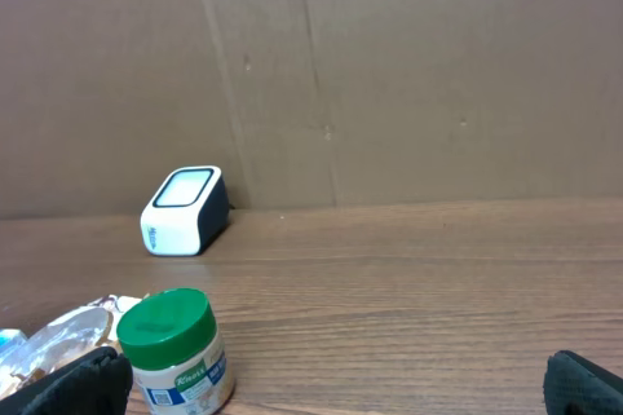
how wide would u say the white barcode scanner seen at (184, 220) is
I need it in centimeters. 11.5 cm
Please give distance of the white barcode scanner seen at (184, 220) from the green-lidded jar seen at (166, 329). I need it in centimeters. 28.8 cm
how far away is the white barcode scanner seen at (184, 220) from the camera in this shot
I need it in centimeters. 55.5 cm
